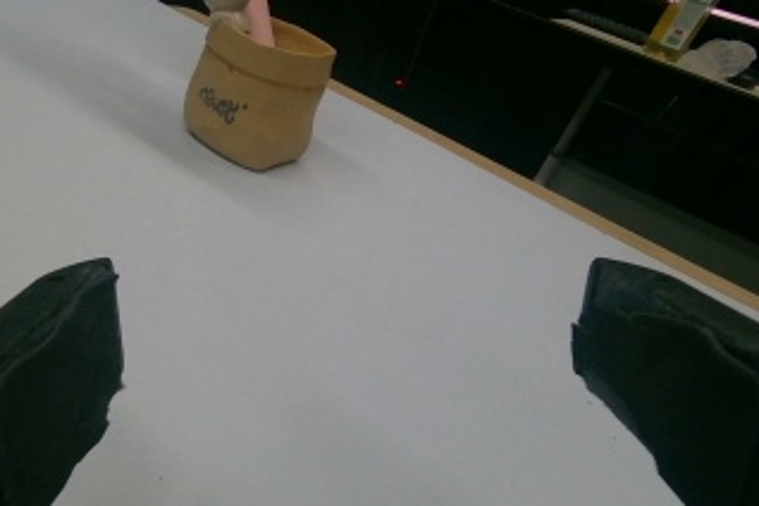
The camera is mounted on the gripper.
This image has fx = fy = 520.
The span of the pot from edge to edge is 7.7 centimetres.
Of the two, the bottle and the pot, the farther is the bottle.
